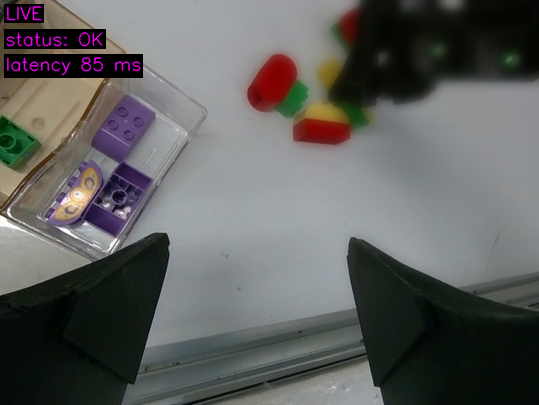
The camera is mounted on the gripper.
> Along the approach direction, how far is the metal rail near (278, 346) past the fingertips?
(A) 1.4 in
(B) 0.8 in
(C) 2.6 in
A
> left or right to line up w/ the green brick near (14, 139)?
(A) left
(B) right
A
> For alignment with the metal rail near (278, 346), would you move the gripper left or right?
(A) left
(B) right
B
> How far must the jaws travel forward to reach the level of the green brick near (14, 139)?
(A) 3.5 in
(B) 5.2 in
B
